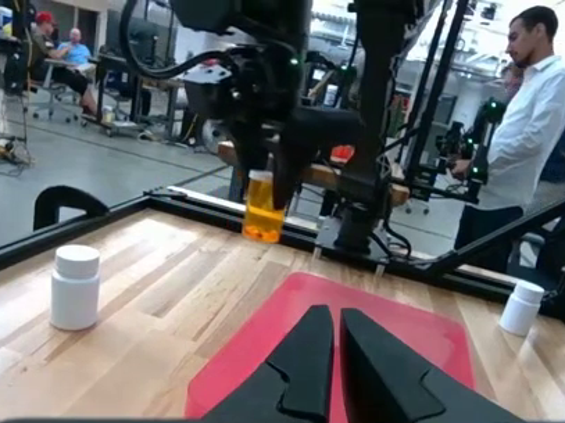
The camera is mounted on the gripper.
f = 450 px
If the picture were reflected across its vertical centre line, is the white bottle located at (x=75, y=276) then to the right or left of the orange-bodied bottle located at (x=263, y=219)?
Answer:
right
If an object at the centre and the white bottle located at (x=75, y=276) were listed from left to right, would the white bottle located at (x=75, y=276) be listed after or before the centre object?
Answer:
before
